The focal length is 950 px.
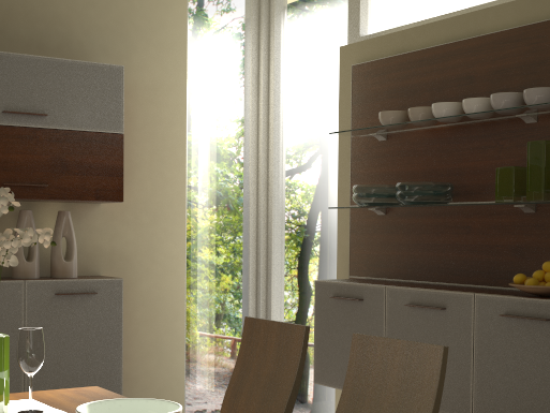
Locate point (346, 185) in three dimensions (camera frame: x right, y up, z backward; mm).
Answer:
(422, 124, -5588)

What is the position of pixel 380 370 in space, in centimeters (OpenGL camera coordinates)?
(28, -43, -249)

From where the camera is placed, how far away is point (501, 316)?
399 centimetres

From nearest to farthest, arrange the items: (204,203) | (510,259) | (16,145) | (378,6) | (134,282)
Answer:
(510,259) < (16,145) < (378,6) < (134,282) < (204,203)

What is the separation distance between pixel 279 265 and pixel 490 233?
7.04 feet

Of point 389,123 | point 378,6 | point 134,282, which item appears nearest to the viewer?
point 389,123

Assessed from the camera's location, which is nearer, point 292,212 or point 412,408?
point 412,408

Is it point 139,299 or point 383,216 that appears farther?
point 139,299

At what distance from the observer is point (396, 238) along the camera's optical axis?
5131mm

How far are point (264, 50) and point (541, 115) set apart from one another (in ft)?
8.70

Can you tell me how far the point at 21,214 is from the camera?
5.38m

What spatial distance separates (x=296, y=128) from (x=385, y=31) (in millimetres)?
1046

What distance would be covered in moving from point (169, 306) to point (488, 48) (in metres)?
2.64

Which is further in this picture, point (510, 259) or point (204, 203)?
point (204, 203)

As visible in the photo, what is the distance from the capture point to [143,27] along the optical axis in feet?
19.7

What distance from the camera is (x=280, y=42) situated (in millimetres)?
6462

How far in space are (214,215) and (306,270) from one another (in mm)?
740

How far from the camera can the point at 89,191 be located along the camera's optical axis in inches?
214

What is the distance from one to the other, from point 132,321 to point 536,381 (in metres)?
2.87

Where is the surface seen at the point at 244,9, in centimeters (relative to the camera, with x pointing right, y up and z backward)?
(-20, 133, -653)

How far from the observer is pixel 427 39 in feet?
16.5

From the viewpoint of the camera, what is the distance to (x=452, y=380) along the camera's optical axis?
166 inches

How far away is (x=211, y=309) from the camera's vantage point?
635cm
